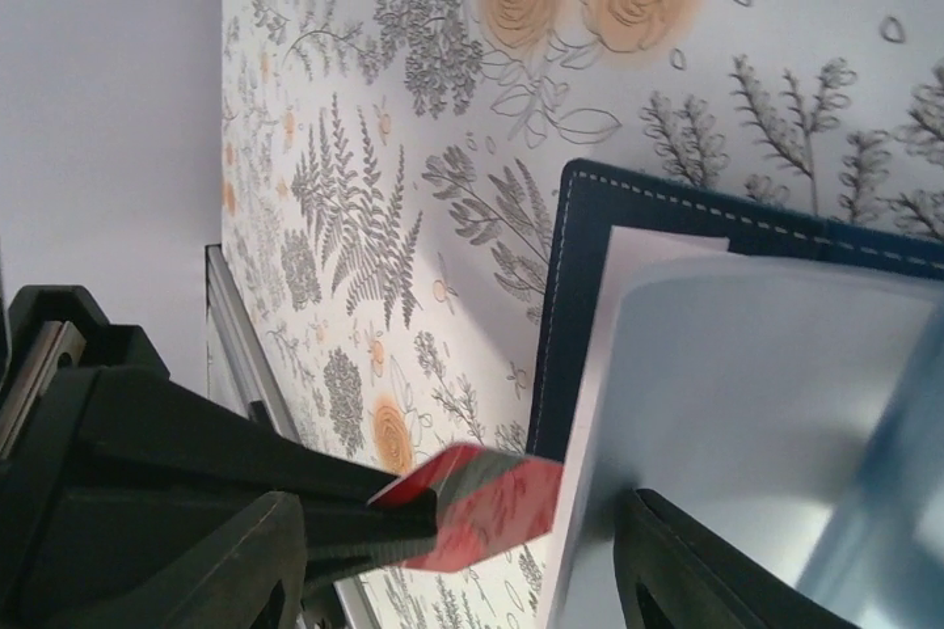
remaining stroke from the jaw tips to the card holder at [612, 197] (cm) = 5
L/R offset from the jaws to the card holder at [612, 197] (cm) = 3 right
